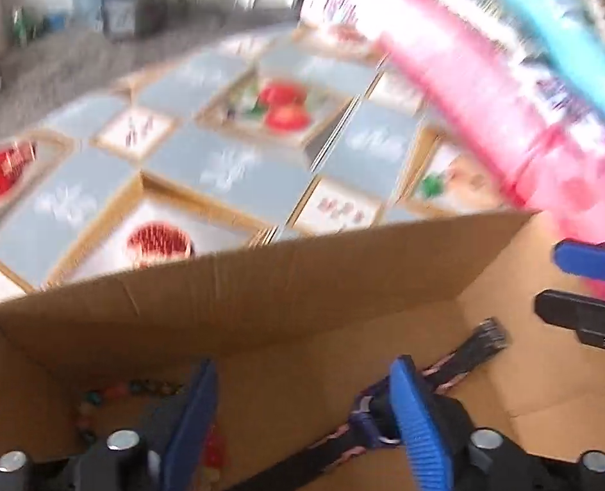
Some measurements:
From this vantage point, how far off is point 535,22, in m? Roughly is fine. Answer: 0.54
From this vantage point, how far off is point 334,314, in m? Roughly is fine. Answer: 0.24
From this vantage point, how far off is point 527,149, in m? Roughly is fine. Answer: 0.41
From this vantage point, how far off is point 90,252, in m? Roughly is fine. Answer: 0.27
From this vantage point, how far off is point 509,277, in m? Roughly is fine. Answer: 0.24
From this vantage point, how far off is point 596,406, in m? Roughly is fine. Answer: 0.17
